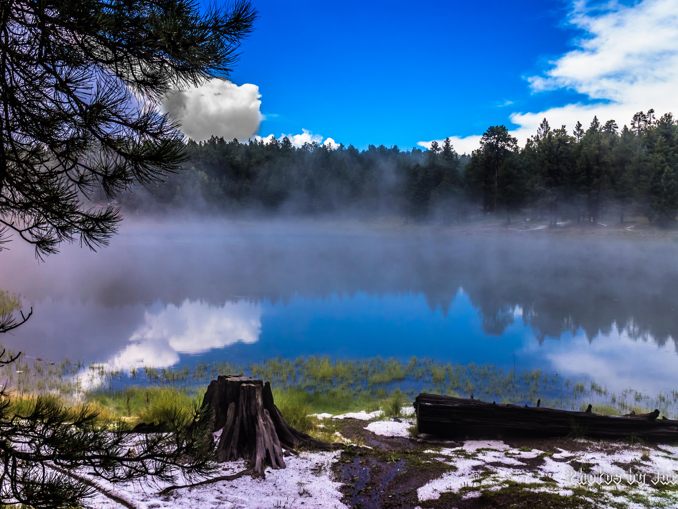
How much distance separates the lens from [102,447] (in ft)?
10.4

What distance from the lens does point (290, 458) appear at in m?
5.93

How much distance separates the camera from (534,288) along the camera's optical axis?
28740mm

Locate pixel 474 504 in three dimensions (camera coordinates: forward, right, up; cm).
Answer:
(467, 142, -260)

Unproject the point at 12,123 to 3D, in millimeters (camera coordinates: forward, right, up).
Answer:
(3588, -2533, 1020)

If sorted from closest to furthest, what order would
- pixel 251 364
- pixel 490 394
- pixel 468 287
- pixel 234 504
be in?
pixel 234 504
pixel 490 394
pixel 251 364
pixel 468 287

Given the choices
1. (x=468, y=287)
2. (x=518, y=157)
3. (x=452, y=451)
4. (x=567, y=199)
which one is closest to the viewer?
(x=452, y=451)

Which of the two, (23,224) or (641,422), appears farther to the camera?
(641,422)

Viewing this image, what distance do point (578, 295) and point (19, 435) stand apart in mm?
28497

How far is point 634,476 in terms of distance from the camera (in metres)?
5.46

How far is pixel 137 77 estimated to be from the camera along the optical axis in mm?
3918

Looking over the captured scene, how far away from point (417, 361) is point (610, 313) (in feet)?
42.6

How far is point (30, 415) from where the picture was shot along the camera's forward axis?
323 centimetres

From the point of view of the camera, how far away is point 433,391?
11897mm

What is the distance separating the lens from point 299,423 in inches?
313

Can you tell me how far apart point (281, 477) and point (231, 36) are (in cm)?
472

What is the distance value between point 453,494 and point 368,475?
3.56 ft

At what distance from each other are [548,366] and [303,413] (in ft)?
31.2

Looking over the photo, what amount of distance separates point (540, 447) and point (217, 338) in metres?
13.2

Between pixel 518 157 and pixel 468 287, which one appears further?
pixel 518 157

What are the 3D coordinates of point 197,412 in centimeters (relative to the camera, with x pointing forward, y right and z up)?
(355, -110, -123)

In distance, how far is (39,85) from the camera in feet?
11.8

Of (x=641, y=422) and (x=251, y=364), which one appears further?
(x=251, y=364)
